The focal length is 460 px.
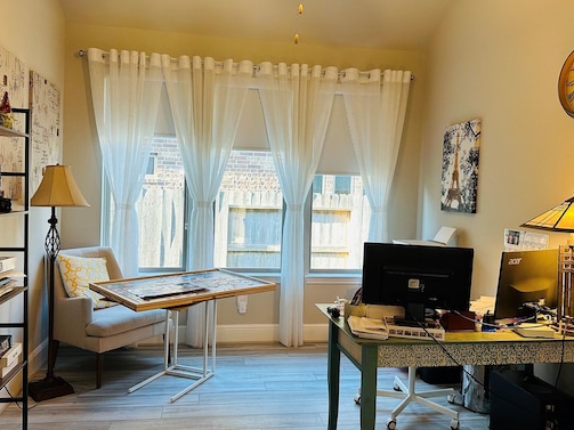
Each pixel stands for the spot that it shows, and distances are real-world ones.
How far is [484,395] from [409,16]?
3.25m

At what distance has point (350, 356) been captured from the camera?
243 centimetres

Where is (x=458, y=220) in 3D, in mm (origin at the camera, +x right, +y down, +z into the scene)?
(1459, 46, 3981)

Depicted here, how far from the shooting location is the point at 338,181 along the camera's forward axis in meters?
4.68

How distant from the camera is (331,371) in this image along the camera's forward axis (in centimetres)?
274

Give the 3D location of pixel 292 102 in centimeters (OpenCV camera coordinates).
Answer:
(5, -107, 435)

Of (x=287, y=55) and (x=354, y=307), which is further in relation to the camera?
(x=287, y=55)

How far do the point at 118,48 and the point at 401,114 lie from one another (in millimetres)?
2752

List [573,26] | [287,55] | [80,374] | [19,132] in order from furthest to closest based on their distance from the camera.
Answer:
[287,55] > [80,374] > [573,26] > [19,132]

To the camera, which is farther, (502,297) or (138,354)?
(138,354)

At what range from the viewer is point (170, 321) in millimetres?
3908

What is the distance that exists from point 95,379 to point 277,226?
2.08 metres

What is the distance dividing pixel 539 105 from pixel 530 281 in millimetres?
1232

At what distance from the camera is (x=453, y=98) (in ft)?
13.3

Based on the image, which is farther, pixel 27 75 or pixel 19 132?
pixel 27 75

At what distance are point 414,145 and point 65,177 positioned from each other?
3.26m

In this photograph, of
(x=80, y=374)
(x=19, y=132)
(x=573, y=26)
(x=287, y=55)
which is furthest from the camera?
(x=287, y=55)

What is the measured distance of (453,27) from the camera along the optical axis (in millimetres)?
4068

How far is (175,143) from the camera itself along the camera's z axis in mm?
4379

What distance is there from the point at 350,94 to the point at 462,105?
1064 millimetres

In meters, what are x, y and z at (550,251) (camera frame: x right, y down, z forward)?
(1.44, 0.20, 2.56)

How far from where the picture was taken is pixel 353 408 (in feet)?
10.6

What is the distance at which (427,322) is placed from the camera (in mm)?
2393
